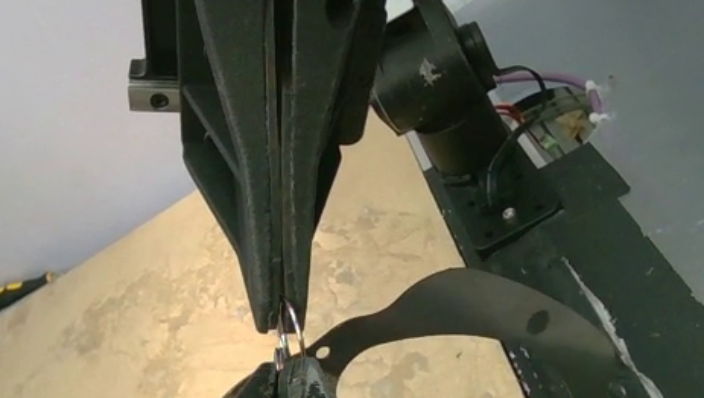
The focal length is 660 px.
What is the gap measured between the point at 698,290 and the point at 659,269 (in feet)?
0.09

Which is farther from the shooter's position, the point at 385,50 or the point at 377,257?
the point at 377,257

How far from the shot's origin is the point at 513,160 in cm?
52.9

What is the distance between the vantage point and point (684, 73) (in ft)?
1.68

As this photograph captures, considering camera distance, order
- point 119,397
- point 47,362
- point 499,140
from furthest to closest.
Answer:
point 47,362, point 119,397, point 499,140

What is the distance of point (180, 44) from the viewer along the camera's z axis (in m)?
0.19

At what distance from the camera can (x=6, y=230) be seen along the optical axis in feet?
2.81

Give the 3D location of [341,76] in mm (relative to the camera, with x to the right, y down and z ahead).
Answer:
(-3, -30, 169)

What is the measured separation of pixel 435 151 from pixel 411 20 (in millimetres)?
112

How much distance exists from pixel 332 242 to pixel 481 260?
0.16 metres

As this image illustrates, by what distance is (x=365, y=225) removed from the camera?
0.59 m

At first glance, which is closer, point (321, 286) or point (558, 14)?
point (321, 286)

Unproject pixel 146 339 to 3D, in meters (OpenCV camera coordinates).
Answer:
(-0.209, 0.143, 0.647)

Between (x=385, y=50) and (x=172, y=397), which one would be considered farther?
(x=172, y=397)

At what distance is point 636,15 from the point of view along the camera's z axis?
588 millimetres

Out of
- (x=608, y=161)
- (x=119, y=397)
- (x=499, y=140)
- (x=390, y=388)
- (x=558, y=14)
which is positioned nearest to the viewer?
(x=390, y=388)

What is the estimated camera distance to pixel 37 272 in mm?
906

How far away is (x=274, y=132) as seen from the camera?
164mm

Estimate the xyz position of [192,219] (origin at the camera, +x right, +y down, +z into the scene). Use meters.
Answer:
(-0.188, 0.025, 0.764)

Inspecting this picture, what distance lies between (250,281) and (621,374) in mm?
285

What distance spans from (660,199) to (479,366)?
16.3 centimetres

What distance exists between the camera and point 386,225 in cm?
57.7

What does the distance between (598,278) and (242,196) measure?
0.32 metres
